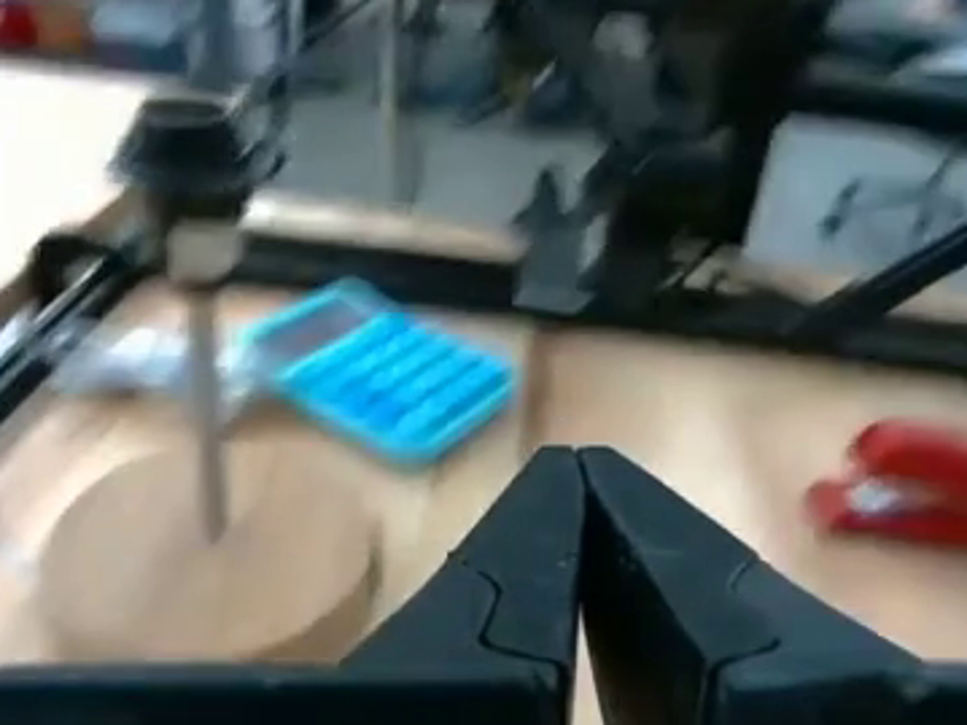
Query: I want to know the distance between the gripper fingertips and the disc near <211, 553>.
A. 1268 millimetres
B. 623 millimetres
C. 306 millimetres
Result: C. 306 millimetres
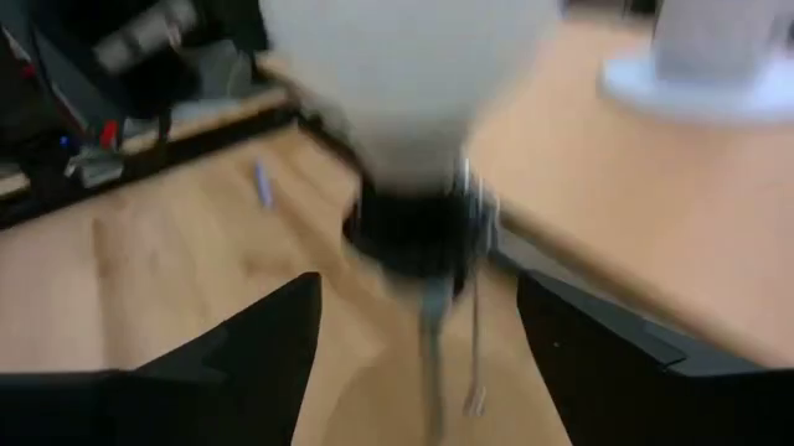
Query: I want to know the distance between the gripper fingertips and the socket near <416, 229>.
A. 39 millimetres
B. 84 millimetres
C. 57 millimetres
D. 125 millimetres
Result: C. 57 millimetres
